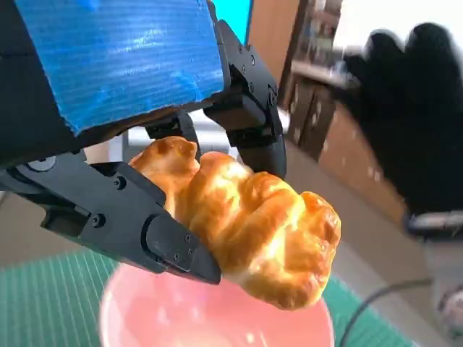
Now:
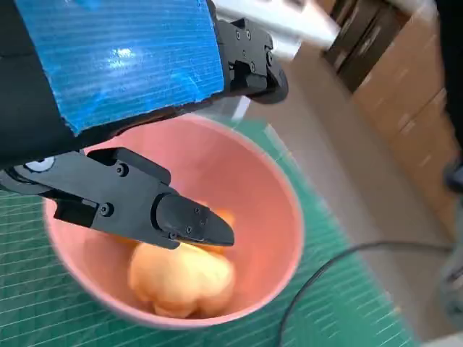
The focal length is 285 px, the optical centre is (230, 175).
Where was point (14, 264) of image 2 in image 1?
out of view
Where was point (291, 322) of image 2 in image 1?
out of view
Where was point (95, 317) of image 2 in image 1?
out of view
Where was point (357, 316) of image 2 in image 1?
out of view
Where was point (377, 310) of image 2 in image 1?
out of view
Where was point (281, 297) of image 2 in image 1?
out of view
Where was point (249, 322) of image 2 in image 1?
out of view
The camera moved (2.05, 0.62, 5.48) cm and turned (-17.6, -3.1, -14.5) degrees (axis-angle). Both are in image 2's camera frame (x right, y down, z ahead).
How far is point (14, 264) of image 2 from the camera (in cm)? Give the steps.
Same point in image 1: out of view, so can't triangulate
Depth by eye: about 22.8 cm
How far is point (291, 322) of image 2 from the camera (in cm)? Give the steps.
Same point in image 1: out of view, so can't triangulate
Depth by eye: about 27.6 cm
